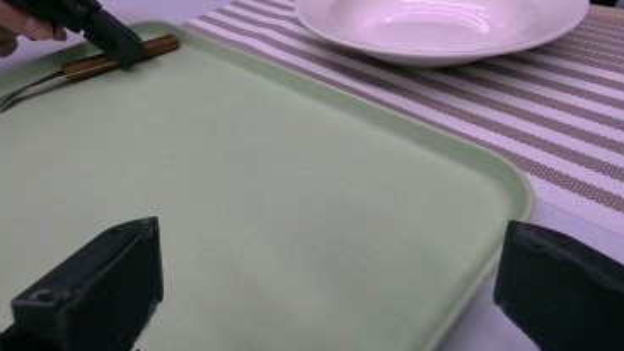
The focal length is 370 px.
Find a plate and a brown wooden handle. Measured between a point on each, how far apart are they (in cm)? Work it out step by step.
Plate: at (418, 33), depth: about 30.5 cm
Brown wooden handle: at (84, 69), depth: about 30.6 cm
Difference in the image plane: about 27.9 cm
Depth difference = 30.6 - 30.5 = 0.1 cm
Distance = sqrt(difference in the image plane^2 + depth difference^2) = sqrt(27.9^2 + 0.1^2) = 27.9 cm
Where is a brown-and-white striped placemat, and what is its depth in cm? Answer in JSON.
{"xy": [551, 104], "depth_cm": 23.5}
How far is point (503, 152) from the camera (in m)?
0.21
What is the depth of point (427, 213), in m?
0.18
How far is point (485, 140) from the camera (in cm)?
21.6
